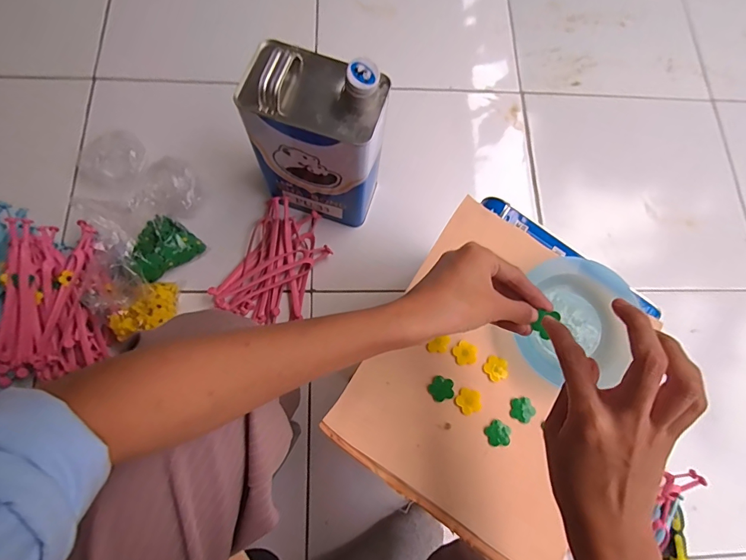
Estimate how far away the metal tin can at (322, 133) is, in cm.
57.9
